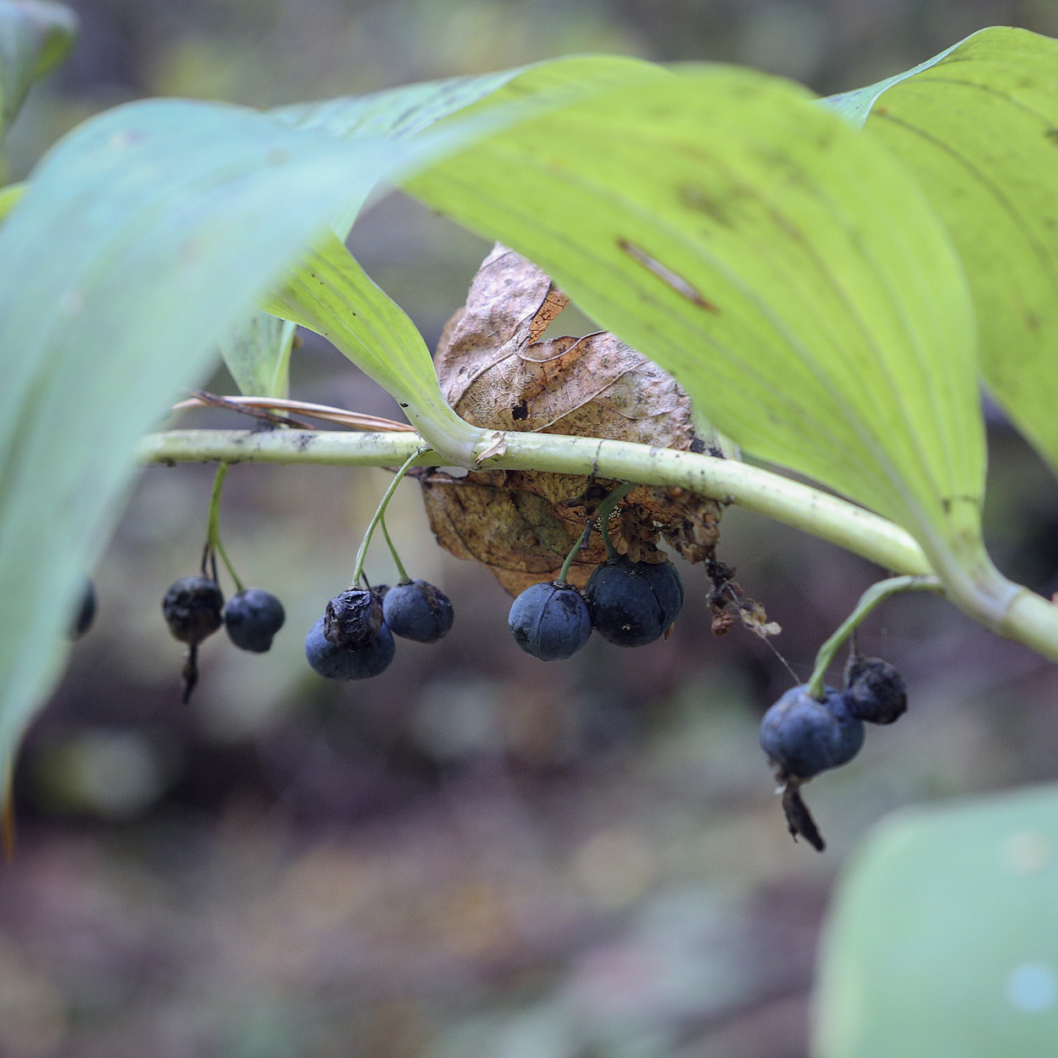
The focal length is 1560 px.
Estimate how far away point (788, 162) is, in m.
0.13
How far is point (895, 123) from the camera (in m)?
0.18
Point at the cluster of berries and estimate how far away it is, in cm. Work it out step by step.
Location: (826, 730)
Edges: (785, 815), (883, 661)
Span in the image = sqrt((883 - 785)^2 + (815 - 661)^2) = 183 px
Real span: about 1.8 cm
Distance from the camera = focal length * real span / span in the image = 1560 * 1.8 / 183 = 15.3 cm
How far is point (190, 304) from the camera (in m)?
0.11
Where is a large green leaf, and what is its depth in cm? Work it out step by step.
Location: (755, 276)
Edges: (532, 120), (983, 442)
Span in the image = sqrt((983 - 532)^2 + (442 - 120)^2) = 554 px
Real span: about 4.8 cm
Distance from the camera = focal length * real span / span in the image = 1560 * 4.8 / 554 = 13.5 cm
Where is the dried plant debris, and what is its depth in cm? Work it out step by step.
Location: (560, 405)
Edges: (482, 264), (605, 556)
Span in the image = sqrt((605 - 482)^2 + (556 - 264)^2) = 317 px
Real span: about 3.7 cm
Distance from the camera = focal length * real span / span in the image = 1560 * 3.7 / 317 = 18.2 cm
